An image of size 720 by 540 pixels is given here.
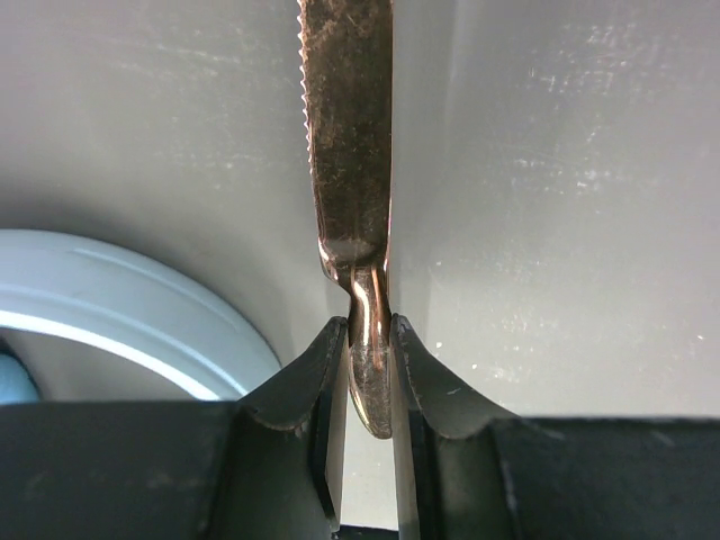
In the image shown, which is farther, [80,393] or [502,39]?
[80,393]

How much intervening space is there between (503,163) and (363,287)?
0.181 feet

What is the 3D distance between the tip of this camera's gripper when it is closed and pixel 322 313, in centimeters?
3.7

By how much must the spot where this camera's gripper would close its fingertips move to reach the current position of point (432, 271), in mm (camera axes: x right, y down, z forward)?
(23, -19, 11)

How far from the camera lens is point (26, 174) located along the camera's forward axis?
0.149 meters

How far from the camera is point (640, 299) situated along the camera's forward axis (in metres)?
0.160

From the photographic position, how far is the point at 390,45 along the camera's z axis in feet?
0.302

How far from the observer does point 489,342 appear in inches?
7.23

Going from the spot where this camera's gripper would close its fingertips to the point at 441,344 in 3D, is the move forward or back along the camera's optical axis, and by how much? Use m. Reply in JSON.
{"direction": "forward", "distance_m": 0.039}

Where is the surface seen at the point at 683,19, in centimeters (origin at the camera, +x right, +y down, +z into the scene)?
(7.4, -5.8, 10.1)

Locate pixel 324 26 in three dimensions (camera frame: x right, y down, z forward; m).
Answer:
(-0.009, -0.051, 0.090)

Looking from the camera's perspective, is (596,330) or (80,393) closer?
(596,330)

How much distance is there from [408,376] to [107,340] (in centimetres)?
10.2

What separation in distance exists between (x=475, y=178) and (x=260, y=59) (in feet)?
0.229

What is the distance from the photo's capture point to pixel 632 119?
11.7 centimetres

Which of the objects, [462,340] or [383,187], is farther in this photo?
[462,340]

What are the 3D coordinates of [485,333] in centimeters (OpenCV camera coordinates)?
(4.9, 2.6, 18.0)

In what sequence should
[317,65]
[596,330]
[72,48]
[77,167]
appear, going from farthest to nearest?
[596,330] → [77,167] → [72,48] → [317,65]

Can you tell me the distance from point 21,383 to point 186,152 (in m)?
0.181

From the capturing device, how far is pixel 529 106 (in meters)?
0.118

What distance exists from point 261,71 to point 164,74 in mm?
28

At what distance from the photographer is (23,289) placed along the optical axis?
13.6 cm

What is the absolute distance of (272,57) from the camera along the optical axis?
11.6cm

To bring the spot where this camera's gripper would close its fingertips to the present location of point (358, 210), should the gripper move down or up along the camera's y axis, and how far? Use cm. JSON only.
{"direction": "up", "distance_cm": 3.5}

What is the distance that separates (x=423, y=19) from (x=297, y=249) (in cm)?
8.5

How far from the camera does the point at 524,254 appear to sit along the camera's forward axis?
15.1 centimetres

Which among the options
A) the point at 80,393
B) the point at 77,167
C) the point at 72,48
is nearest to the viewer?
the point at 72,48
